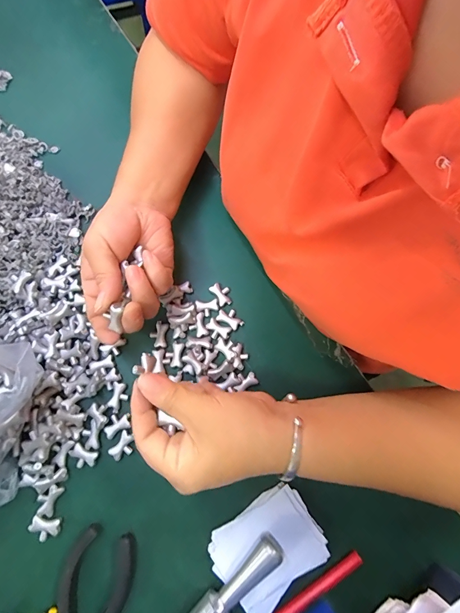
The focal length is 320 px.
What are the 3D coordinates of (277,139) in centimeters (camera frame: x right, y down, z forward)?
(3.1, -11.0, 20.4)

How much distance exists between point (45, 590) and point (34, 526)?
47 millimetres

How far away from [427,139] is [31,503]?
36.7 centimetres

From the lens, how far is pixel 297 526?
27.2 cm

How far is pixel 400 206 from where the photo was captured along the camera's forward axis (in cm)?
15.7

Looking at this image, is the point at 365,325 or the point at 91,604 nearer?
the point at 365,325

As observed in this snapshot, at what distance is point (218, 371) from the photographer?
0.29 meters

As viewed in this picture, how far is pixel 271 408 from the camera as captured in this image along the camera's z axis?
0.741 ft

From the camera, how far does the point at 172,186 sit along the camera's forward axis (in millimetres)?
286

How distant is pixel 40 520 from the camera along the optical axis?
0.27 m

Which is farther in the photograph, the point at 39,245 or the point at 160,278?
the point at 39,245

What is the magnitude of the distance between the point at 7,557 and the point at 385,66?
0.41 metres

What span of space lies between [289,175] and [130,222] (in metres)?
0.13

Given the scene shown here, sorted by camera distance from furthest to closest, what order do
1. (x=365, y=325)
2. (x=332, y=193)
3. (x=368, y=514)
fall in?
1. (x=368, y=514)
2. (x=365, y=325)
3. (x=332, y=193)

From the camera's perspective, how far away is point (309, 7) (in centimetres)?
15.0

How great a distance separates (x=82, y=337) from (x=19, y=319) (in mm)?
58

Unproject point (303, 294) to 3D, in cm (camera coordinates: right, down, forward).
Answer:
(5.7, -1.0, 25.1)

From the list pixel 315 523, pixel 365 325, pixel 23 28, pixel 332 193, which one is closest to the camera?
pixel 332 193

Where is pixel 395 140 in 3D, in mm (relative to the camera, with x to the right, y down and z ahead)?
(69, -70, 131)

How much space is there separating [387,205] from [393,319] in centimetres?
6.6

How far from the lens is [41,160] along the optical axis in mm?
347

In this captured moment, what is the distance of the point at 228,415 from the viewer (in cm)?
20.7

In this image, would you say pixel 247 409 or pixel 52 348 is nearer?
pixel 247 409
